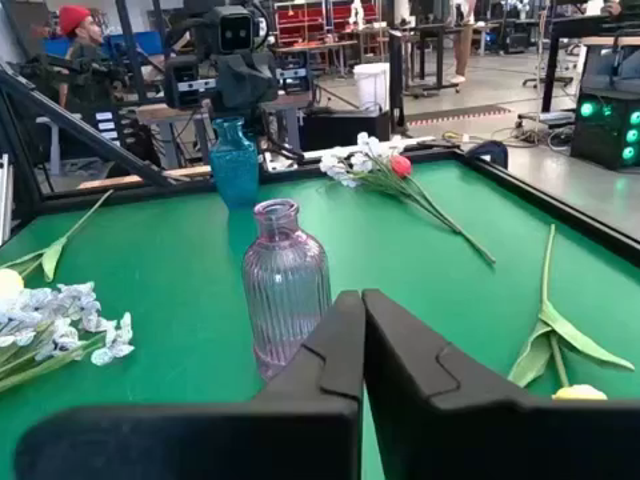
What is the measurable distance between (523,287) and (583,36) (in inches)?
148.39

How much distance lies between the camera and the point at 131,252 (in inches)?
21.48

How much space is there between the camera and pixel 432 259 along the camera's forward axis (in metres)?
0.464

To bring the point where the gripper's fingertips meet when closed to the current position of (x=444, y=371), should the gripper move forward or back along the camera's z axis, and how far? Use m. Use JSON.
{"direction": "back", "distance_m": 0.044}

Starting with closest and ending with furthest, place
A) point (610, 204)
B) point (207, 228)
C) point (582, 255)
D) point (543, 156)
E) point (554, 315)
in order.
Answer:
point (554, 315)
point (582, 255)
point (207, 228)
point (610, 204)
point (543, 156)

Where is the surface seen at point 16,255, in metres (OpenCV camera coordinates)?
(-0.405, 0.021, 0.570)

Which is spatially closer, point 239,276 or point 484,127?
point 239,276

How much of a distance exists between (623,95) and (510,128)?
1.085 meters

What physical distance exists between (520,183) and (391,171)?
0.609ft

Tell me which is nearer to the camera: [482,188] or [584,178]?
[482,188]

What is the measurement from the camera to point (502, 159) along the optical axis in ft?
2.374

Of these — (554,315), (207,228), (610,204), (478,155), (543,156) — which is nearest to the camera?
(554,315)

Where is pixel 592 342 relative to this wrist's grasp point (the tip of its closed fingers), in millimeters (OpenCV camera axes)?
(176, 51, 188)

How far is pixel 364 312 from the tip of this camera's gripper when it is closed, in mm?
20

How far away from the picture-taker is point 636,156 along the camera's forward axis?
3.008m

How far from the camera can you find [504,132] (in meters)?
3.899

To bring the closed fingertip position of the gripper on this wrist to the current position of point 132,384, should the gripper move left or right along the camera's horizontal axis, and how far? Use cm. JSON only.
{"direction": "left", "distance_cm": 15.1}

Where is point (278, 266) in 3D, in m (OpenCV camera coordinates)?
(-0.026, 0.016, 0.268)

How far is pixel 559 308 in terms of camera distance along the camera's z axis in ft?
1.209

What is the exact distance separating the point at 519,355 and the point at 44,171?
0.775 m

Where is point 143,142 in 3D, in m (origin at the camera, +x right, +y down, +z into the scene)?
(-0.844, -0.467, 2.054)

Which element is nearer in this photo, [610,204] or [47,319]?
[47,319]

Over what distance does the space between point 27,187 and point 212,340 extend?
515 millimetres

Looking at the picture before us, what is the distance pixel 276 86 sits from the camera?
0.514 metres

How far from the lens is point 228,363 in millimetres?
340

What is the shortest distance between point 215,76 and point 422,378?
539mm

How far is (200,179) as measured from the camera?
0.741m
